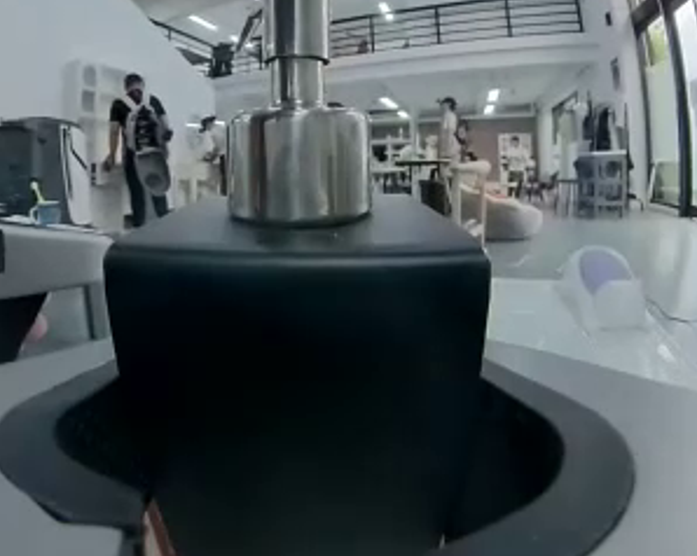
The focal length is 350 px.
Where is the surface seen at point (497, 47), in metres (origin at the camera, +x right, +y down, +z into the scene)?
(2.494, -3.465, 4.611)

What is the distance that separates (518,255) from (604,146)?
3.14m

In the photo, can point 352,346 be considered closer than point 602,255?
Yes

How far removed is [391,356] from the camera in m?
0.07

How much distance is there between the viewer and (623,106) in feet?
12.27

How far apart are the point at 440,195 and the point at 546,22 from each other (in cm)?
646.8

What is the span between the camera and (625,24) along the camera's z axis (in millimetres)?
3292

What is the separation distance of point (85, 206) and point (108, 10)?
2.74 metres

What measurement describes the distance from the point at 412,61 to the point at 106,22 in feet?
15.38

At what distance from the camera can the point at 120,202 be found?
3355 mm

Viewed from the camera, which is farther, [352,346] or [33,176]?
[33,176]

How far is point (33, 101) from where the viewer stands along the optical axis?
2351 mm

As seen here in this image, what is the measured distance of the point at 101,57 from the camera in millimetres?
2924

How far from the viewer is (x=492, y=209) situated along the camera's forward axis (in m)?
2.81

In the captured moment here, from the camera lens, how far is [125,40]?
3.15 metres

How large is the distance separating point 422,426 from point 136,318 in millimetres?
66

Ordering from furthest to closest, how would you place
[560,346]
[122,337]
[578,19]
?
[578,19] → [560,346] → [122,337]

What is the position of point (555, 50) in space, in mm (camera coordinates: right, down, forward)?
(3387, -3284, 4364)

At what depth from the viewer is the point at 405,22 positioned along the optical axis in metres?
5.19

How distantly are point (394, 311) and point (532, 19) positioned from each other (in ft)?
22.40

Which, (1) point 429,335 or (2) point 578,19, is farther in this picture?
(2) point 578,19

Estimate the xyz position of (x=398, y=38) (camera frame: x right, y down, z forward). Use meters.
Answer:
(1.015, -4.199, 5.325)

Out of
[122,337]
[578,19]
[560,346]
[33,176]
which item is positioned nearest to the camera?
[122,337]
